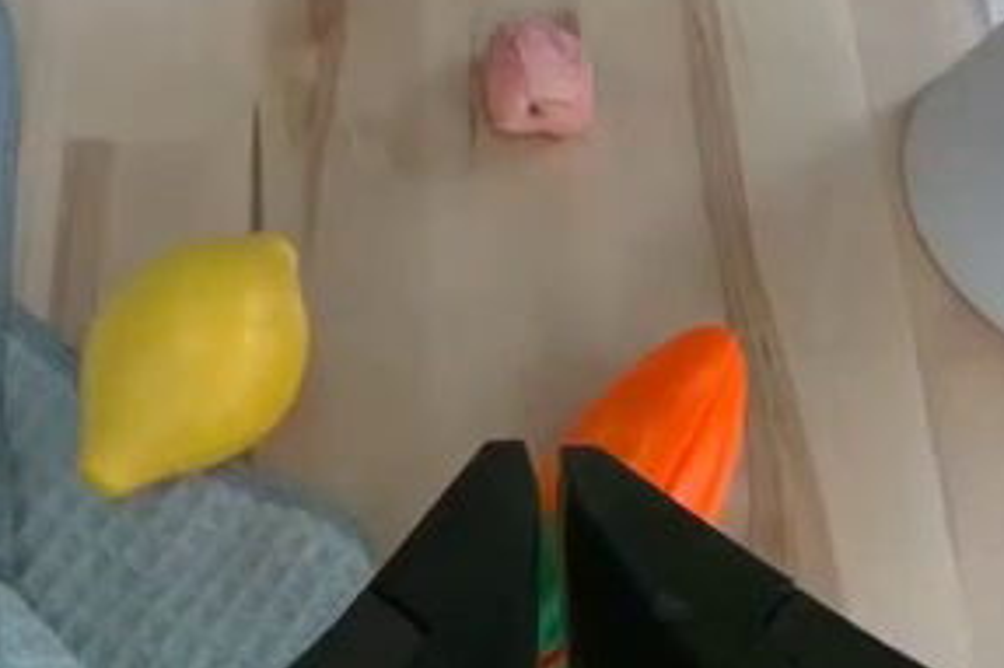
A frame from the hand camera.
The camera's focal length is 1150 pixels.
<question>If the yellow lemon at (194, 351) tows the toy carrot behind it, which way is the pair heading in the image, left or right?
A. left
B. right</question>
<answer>A</answer>
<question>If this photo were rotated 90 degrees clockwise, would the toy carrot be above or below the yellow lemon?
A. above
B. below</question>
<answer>B</answer>
